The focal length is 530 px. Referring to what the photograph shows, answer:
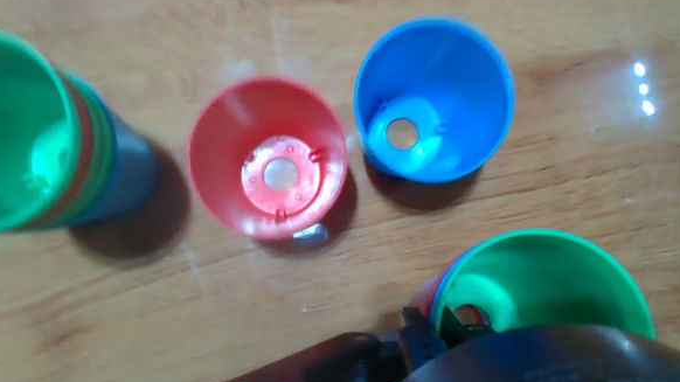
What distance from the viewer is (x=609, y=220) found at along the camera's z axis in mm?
349

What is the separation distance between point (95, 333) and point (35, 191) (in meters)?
0.104

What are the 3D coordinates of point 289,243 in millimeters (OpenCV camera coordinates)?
(-33, 34, 342)

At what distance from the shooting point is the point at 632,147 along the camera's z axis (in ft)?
1.153

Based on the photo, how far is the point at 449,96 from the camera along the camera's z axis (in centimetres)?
32.2

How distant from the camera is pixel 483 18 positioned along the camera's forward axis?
352 mm

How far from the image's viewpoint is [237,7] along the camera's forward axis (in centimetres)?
34.6

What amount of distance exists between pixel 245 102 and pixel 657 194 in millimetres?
274

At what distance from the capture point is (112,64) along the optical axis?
34.2 centimetres

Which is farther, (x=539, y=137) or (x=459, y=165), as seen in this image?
(x=539, y=137)

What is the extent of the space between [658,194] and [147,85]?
341mm

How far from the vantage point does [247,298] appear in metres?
0.340

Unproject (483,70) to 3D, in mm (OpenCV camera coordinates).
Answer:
(73, -61, 270)

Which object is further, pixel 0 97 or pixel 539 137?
pixel 539 137

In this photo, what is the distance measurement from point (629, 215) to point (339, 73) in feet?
0.697

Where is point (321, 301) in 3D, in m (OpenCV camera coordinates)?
(-0.012, 0.072, 0.341)

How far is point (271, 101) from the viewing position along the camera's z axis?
28.3 cm

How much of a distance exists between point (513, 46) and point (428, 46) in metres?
0.104

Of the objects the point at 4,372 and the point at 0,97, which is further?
the point at 4,372

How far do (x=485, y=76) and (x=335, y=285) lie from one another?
0.159m

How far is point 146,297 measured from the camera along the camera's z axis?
1.107ft
